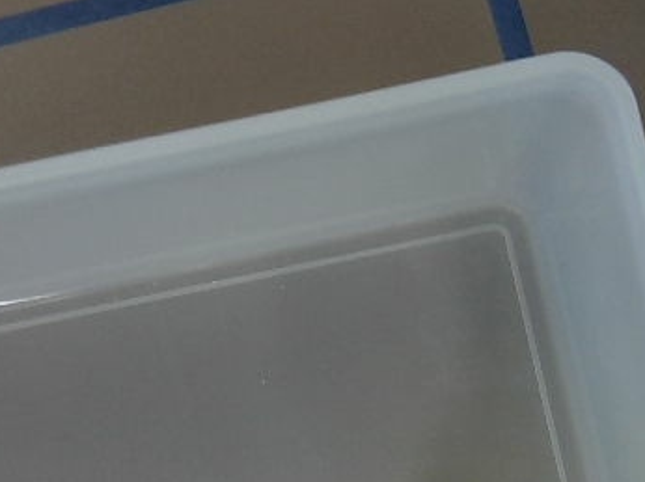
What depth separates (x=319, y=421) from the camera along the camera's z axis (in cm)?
27.0

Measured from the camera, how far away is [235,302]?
278 millimetres

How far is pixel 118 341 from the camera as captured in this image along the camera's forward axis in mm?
280

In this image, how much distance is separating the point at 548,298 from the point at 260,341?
9.2 centimetres

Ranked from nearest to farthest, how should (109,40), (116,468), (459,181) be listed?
(459,181)
(116,468)
(109,40)

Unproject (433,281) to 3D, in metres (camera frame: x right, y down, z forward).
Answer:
(0.035, 0.013, 0.273)

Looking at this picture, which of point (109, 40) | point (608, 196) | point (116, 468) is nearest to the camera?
point (608, 196)

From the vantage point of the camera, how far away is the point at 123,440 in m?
0.275

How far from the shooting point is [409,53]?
28.9cm

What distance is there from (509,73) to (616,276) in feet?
0.180

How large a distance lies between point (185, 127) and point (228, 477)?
0.375 feet

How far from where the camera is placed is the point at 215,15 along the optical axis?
0.298 meters

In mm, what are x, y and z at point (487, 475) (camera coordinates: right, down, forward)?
(51, 72, 262)

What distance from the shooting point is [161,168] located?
188mm

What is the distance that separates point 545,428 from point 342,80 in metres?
0.131

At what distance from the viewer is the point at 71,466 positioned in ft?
0.901

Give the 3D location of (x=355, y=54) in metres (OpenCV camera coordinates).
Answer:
(0.011, -0.062, 0.291)

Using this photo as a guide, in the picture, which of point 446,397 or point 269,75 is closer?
point 446,397

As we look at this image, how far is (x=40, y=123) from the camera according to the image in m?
0.297

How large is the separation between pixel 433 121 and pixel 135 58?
14.3cm

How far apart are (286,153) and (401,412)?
0.358 ft

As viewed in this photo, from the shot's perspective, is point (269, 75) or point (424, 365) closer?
point (424, 365)
